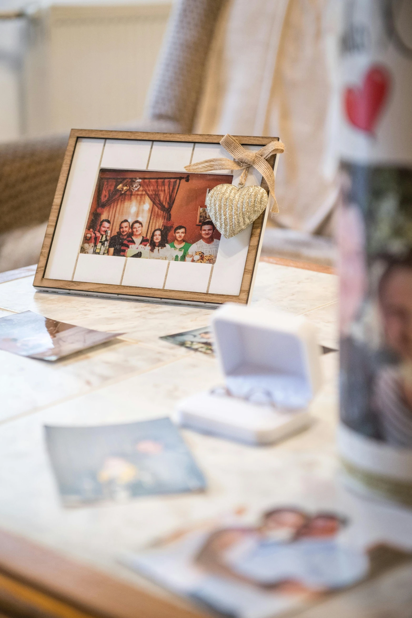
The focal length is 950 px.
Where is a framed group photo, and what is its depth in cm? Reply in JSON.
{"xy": [147, 220], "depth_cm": 100.8}
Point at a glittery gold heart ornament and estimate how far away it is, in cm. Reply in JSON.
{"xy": [241, 197], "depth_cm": 94.8}
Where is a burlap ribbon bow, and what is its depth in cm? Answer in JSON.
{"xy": [244, 162], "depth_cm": 98.0}
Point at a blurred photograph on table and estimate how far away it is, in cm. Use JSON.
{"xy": [120, 462], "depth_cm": 67.8}
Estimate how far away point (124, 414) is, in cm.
73.9
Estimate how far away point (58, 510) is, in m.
0.639
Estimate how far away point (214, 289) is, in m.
0.971
